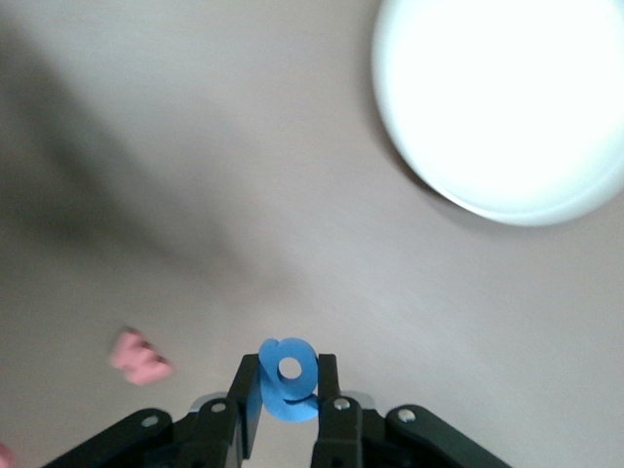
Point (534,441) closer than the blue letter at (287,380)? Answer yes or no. no
